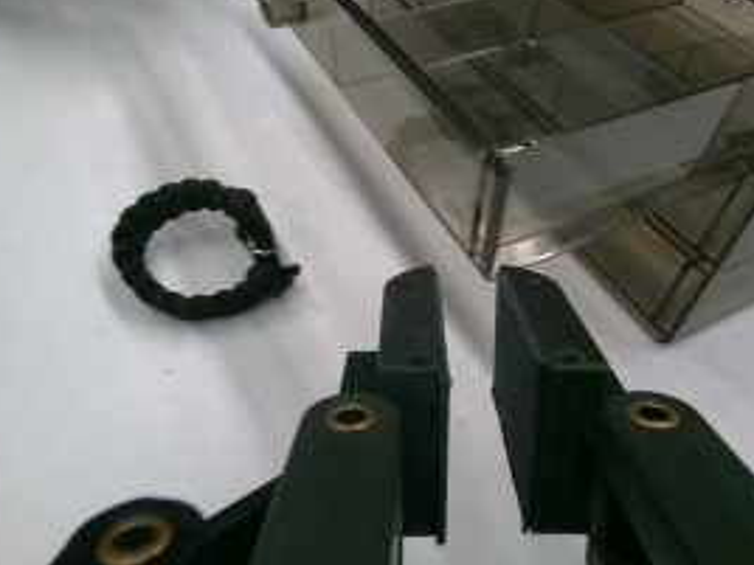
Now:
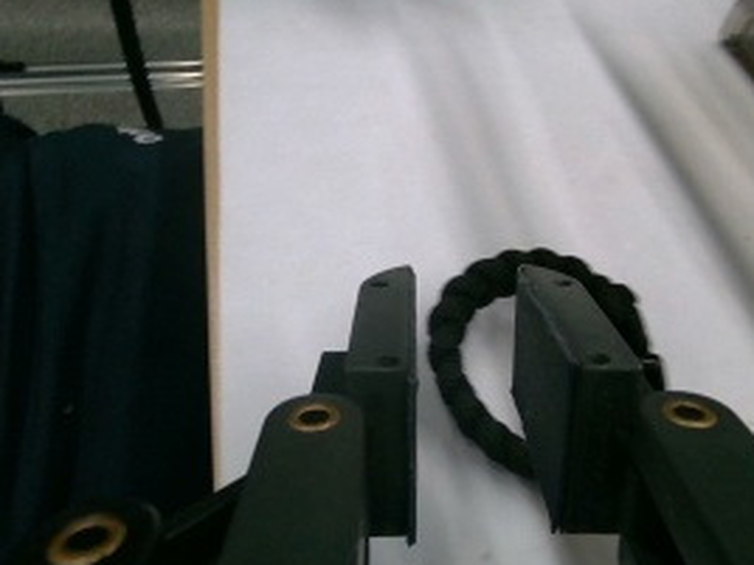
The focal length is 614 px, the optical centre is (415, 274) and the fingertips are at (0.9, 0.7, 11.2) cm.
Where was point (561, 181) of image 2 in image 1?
[231, 144]
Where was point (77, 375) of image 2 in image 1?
out of view
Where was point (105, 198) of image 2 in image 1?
out of view
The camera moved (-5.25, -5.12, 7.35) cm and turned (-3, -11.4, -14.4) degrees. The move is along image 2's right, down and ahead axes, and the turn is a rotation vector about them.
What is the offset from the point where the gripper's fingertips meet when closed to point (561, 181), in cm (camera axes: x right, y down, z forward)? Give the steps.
Match in image 1: (231, 144)
Lens distortion: small
Without the rotation = (231, 144) rotated by (3, 11.4, 14.4) degrees = (396, 89)
Shift in x = 396 - 561 = -165 px
Pixels from centre = 396 - 415 = -19 px
Depth = (focal length * move right - pixels from centre * move ahead) / shift = (614 * (-5.25) - (-19) * 7.35) / (-165) = (-3223.5 - (-139.65)) / (-165) = -3083.85 / (-165) = 18.7 cm
Right of the camera = (x - centre x) * depth / focal length = (561 - 415) * 18.7 / 614 = 4.4 cm
Down from the camera = (y - centre y) * depth / focal length = (181 - 274) * 18.7 / 614 = -2.8 cm
Offset = (right, down, depth) - fingertips = (4.4, -2.8, 18.7) - (0.9, 0.7, 11.2) = (3.5, -3.5, 7.5) cm
Is that point where the fingertips would close? no
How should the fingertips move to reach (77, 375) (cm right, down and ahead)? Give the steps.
Match in image 1: out of view, so can't triangulate
Depth by eye: about 21.8 cm
Right of the camera = (x - centre x) * depth / focal length = (77 - 415) * 21.8 / 614 = -12.0 cm
Down from the camera = (y - centre y) * depth / focal length = (375 - 274) * 21.8 / 614 = 3.6 cm
Offset = (right, down, depth) - fingertips = (-12.0, 3.6, 21.8) - (0.9, 0.7, 11.2) = (-12.9, 2.9, 10.6) cm
Is that point where the fingertips would close? no
